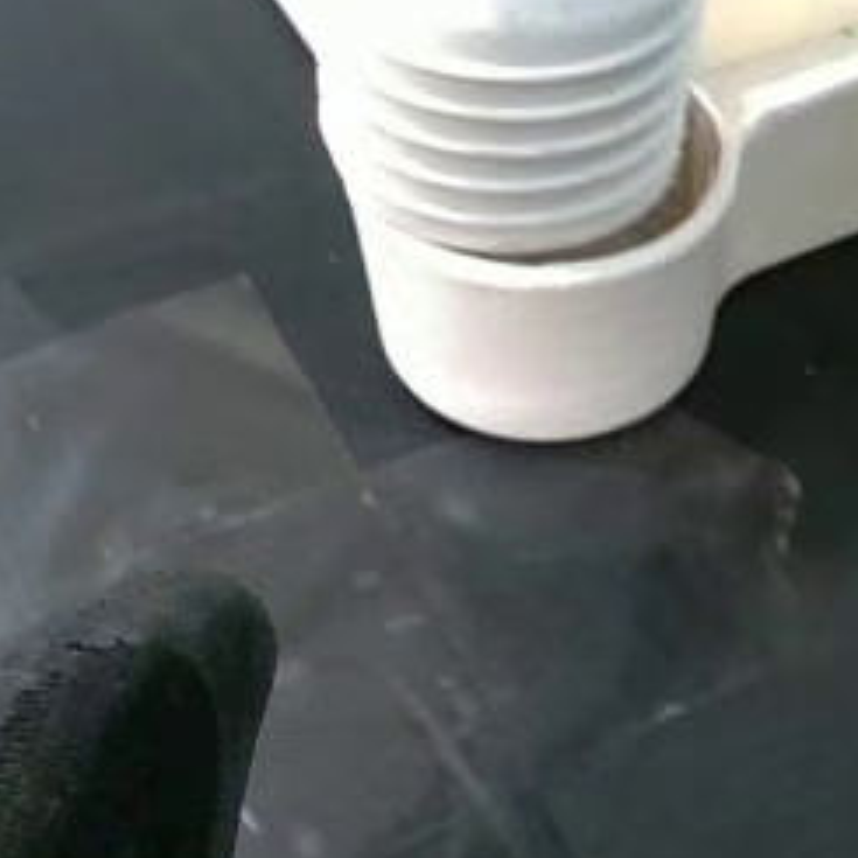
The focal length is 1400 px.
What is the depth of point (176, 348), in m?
0.206
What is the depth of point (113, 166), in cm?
23.0
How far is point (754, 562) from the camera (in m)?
0.187
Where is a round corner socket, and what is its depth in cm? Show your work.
Location: (534, 351)
Opposite edges: (385, 351), (726, 244)
Span in pixels = sqrt((726 - 385)^2 + (351 - 244)^2) = 357 px
Real span ≈ 5.0 cm
Depth = focal length * real span / span in pixels = 1400 * 5.0 / 357 = 19.6 cm
